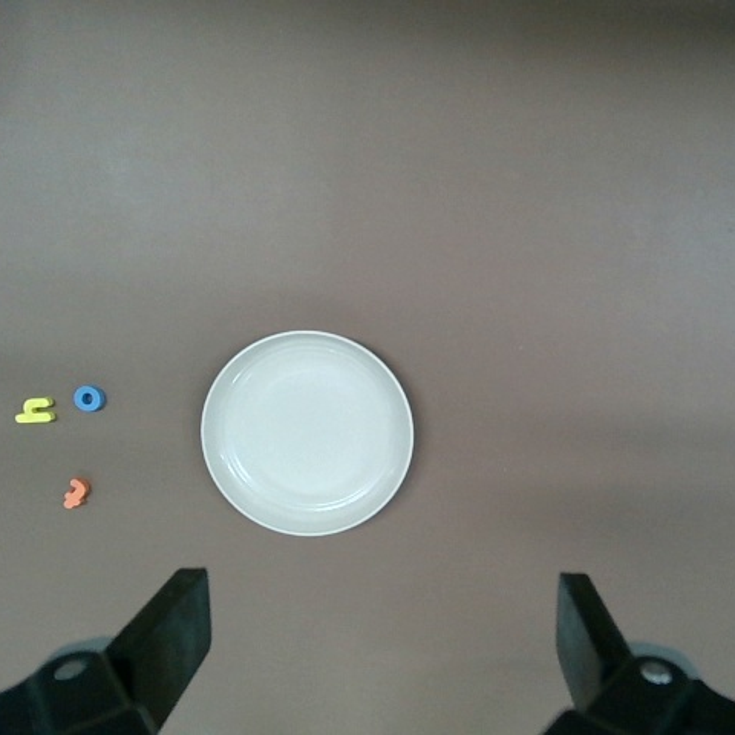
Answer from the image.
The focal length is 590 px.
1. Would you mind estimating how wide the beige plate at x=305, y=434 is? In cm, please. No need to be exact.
Maybe 20 centimeters.
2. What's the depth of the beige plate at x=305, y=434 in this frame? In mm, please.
574 millimeters from the camera.
